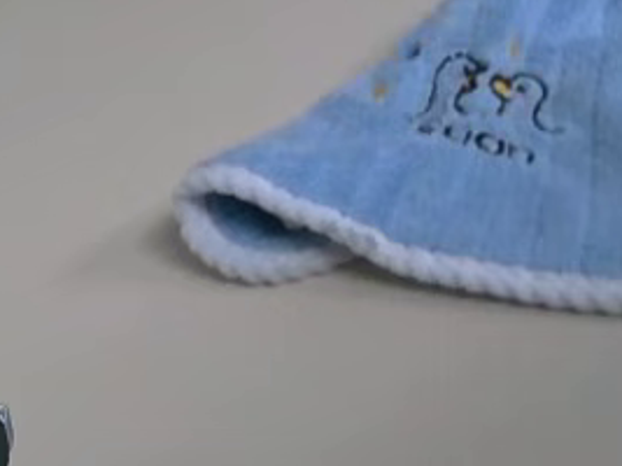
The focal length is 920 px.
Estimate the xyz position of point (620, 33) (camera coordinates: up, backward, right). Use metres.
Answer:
(0.063, -0.315, 0.099)

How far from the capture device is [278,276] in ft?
0.798

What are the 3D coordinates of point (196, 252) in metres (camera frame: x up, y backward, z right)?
(-0.006, -0.248, -0.031)

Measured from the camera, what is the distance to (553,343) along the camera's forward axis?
215 millimetres

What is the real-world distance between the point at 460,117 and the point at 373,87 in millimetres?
31

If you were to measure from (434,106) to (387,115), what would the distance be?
0.014 meters

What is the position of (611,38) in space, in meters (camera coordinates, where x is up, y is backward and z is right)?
(0.061, -0.314, 0.096)

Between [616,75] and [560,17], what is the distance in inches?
1.27

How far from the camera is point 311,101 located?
1.024 feet

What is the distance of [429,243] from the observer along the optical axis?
0.241 m

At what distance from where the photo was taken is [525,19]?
0.311 m

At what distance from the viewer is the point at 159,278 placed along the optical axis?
0.815 feet

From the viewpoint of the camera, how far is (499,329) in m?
0.221

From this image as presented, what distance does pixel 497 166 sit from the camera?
0.265 m

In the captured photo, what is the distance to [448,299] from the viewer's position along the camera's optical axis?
0.232 m
